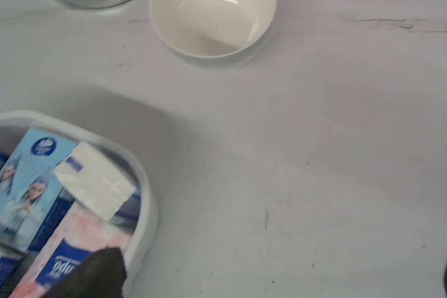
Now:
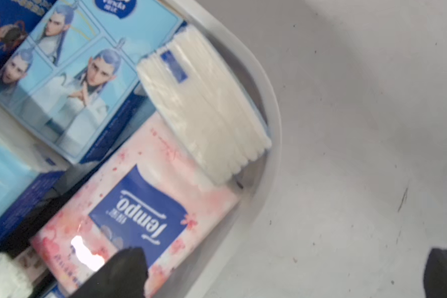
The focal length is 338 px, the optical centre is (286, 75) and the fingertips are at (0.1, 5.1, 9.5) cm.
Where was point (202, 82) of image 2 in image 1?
[92, 168]
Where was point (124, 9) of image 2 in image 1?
[49, 150]
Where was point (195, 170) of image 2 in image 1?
[102, 226]
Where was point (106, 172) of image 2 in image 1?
[45, 250]
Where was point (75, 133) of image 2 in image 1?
[23, 231]
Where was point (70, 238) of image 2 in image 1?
out of view
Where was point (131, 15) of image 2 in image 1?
[53, 152]
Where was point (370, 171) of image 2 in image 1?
[240, 208]
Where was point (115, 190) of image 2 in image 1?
[52, 258]
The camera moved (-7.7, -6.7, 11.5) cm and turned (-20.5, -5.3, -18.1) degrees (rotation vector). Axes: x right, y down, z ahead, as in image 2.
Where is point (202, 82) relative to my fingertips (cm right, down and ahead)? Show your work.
Same point in image 1: (92, 168)
Lens distortion: small, but non-square pixels can throw off triangulation
Depth by eye ~ 12.1 cm
Right of the camera = (x - centre x) * depth / focal length = (202 - 286) * 12.1 / 338 = -3.0 cm
Down from the camera = (y - centre y) * depth / focal length = (82 - 75) * 12.1 / 338 = 0.3 cm
Offset = (right, down, depth) - fingertips = (-3.0, 0.3, 12.1) - (0.1, 5.1, 9.5) = (-3.1, -4.8, 2.6) cm
Would the fingertips close on that exact spot? no
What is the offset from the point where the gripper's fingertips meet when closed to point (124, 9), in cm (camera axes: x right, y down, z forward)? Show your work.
Same point in image 1: (49, 150)
Lens distortion: small, but non-square pixels can throw off triangulation
Depth by eye ~ 14.8 cm
Right of the camera ~ -7.1 cm
Down from the camera ~ -2.7 cm
Offset = (right, down, depth) - fingertips = (-7.1, -2.7, 14.8) - (0.1, 5.1, 9.5) = (-7.2, -7.8, 5.3) cm
Would the fingertips close on that exact spot? no
